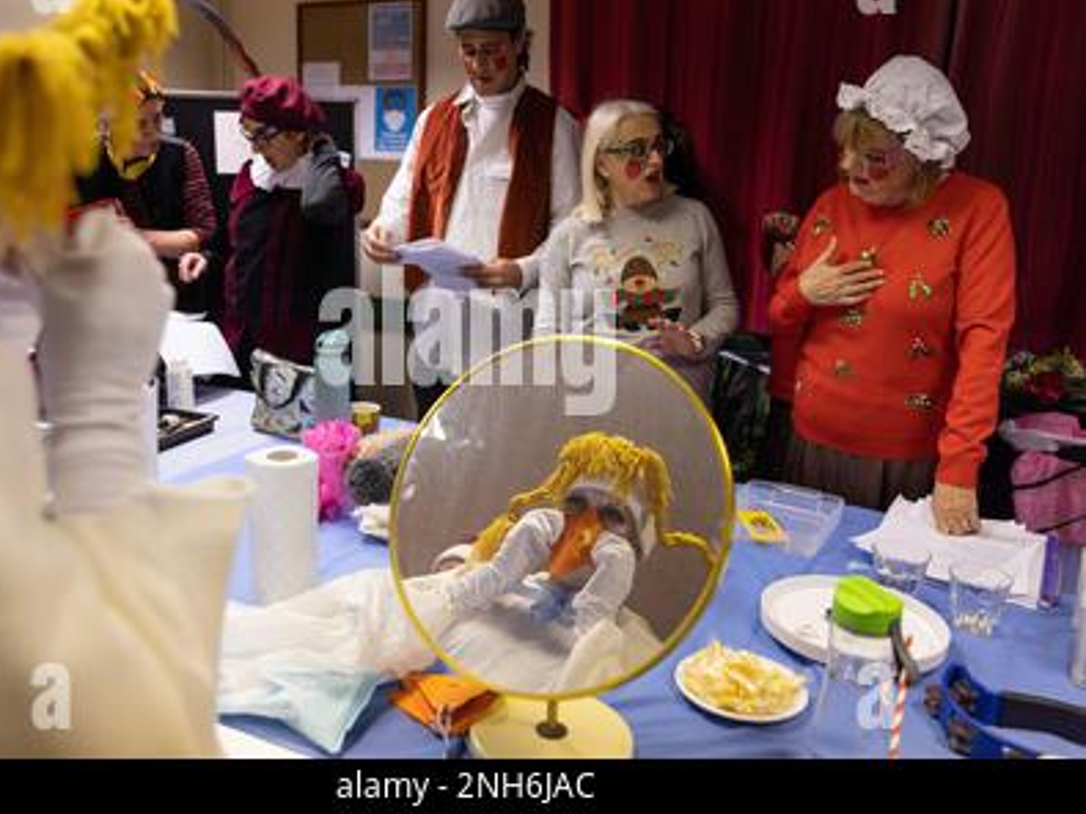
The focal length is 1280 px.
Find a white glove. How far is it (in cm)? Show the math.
Location: (97, 358)
Edge pixels: (92, 510), (103, 210)
Apparent size = √((103 - 92)² + (510 - 210)²) = 300 px
True size ≈ 25.9 cm
Distance = focal length · true size / apparent size = 1280 · 25.9 / 300 = 110.5 cm
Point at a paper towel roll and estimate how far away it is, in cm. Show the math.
Location: (281, 521)
Edge pixels: (281, 598), (284, 446)
Apparent size = √((284 - 281)² + (598 - 446)²) = 152 px
True size ≈ 21.0 cm
Distance = focal length · true size / apparent size = 1280 · 21.0 / 152 = 176.8 cm
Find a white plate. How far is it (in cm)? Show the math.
Location: (815, 603)
Edge pixels: (760, 606), (949, 639)
Apparent size = √((949 - 760)² + (639 - 606)²) = 192 px
True size ≈ 26.9 cm
Distance = focal length · true size / apparent size = 1280 · 26.9 / 192 = 179.3 cm
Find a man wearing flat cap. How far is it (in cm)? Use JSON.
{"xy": [479, 188], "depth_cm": 309.4}
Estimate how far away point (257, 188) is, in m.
3.26
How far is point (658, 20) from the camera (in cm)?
348.0
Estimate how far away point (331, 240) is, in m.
3.34
